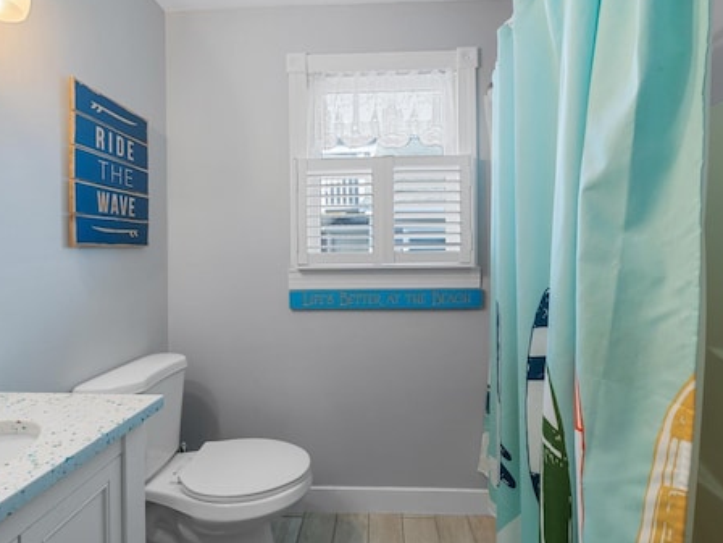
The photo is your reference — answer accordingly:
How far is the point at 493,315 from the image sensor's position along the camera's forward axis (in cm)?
147

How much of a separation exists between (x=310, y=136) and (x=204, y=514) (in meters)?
1.53

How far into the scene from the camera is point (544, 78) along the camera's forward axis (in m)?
0.98

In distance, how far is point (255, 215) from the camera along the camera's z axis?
2005 mm

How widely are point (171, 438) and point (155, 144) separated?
1.25 metres

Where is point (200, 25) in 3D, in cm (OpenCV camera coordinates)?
(-76, -117, 195)

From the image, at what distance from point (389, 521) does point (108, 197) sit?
179 centimetres

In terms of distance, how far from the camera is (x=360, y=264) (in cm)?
195

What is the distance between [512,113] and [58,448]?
1.29 m

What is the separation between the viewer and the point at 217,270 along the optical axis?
2.03 meters

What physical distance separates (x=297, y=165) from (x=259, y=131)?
0.25 m

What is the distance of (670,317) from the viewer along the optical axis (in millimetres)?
580

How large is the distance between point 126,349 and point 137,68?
116cm

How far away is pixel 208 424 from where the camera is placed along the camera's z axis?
2.07 m

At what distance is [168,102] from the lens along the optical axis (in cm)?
198

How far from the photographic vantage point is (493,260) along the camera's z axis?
149 cm

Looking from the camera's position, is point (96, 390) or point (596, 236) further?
point (96, 390)

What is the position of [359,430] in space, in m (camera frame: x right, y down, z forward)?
(-0.01, 0.74, 2.05)

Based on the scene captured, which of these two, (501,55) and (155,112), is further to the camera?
(155,112)

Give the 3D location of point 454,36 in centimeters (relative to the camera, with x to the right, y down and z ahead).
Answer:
(43, -110, 191)

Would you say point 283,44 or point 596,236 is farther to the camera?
point 283,44

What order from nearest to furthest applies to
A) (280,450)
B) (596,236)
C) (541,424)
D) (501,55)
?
(596,236) → (541,424) → (501,55) → (280,450)

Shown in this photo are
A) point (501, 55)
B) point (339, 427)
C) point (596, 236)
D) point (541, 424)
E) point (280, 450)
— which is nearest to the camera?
point (596, 236)
